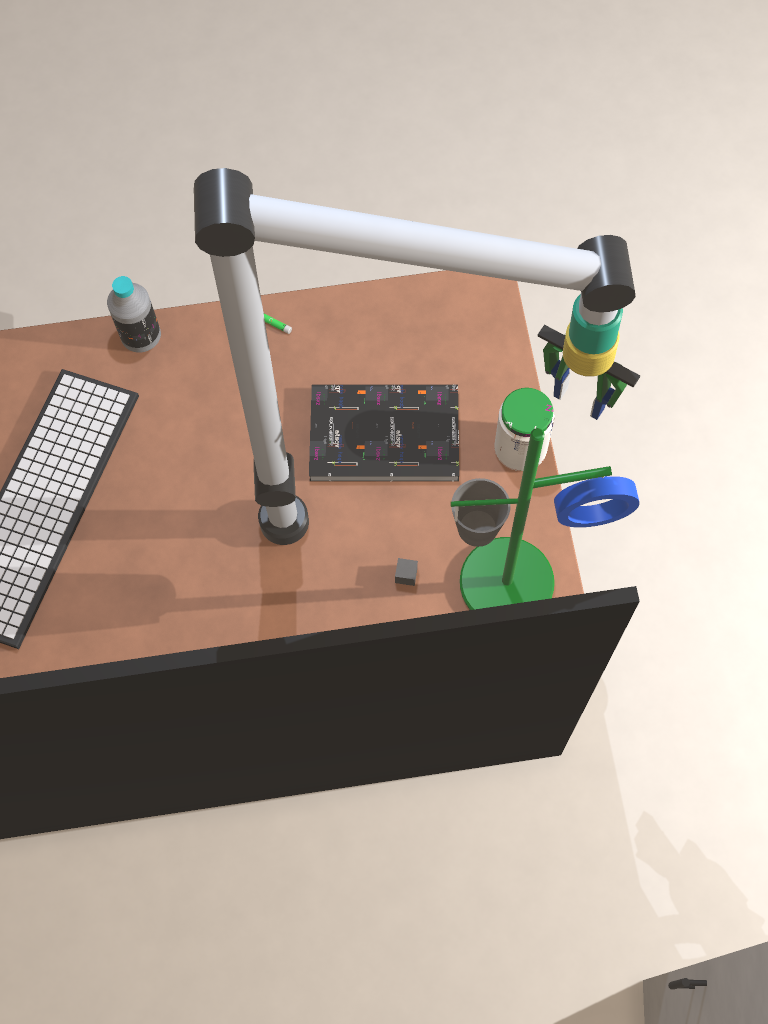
Checking: how far is the block near 406,571 from my camera right now? Answer: 1.93 m.
Give me the range from the camera to the spot at pixel 568,234. Answer: 2.90 m.
Please verify whether the lens is less than 5.2 m from the spot at pixel 64,863. Write 1 for yes and 0 for no. Answer: 1
